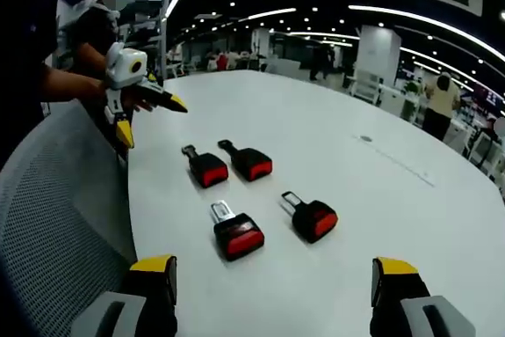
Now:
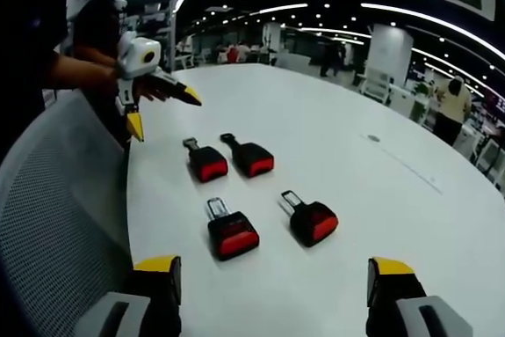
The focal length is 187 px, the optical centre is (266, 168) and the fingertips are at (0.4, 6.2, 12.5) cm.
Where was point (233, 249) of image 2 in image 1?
[239, 249]
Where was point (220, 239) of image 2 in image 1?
[226, 240]
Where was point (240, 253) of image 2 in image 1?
[246, 253]
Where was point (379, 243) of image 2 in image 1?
[378, 238]
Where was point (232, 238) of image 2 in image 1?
[238, 238]
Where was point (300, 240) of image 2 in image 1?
[303, 237]
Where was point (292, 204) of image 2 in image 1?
[293, 204]
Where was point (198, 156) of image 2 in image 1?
[199, 162]
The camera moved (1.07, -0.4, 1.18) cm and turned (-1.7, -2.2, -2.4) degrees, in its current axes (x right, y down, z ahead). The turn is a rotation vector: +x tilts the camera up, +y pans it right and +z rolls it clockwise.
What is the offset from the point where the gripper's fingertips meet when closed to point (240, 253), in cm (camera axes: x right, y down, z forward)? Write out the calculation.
In image 1: (246, 253)
Lens distortion: too large to triangulate
Depth ≈ 20.0 cm
Right of the camera ≈ -3.1 cm
Down from the camera ≈ 10.0 cm
Offset = (right, down, depth) − fingertips = (-3.1, 10.0, 20.0) − (0.4, 6.2, 12.5) = (-3.5, 3.8, 7.5) cm
Between the fingers? no
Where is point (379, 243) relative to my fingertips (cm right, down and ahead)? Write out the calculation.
In image 1: (378, 238)
Lens distortion: too large to triangulate
Depth ≈ 22.5 cm
Right of the camera ≈ 16.8 cm
Down from the camera ≈ 11.2 cm
Offset = (right, down, depth) − fingertips = (16.8, 11.2, 22.5) − (0.4, 6.2, 12.5) = (16.4, 5.0, 10.0) cm
Between the fingers? no
